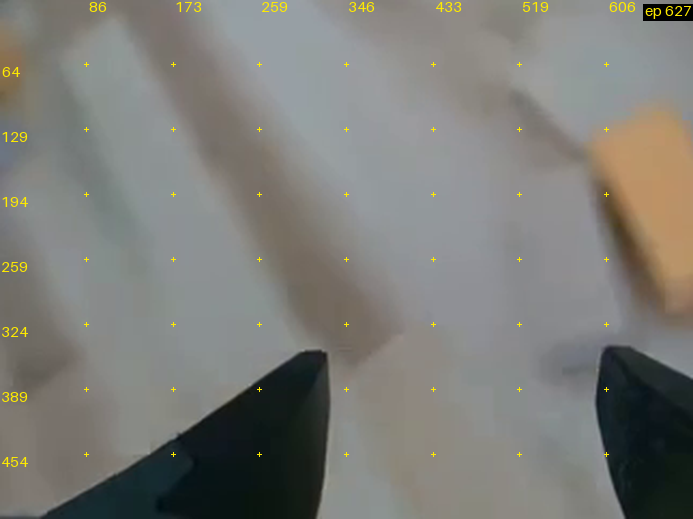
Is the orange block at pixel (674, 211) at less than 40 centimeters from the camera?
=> Yes
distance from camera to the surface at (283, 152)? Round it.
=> 32 centimeters
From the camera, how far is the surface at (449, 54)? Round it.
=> 30 centimeters
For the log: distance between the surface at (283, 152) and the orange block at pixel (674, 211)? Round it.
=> 17 centimeters
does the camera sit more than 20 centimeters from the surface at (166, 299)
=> Yes
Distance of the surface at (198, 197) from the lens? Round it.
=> 33 centimeters
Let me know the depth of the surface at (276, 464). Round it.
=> 8 centimeters
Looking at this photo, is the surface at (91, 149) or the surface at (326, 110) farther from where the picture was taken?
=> The surface at (91, 149)
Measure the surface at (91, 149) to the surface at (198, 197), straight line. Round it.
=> 8 centimeters
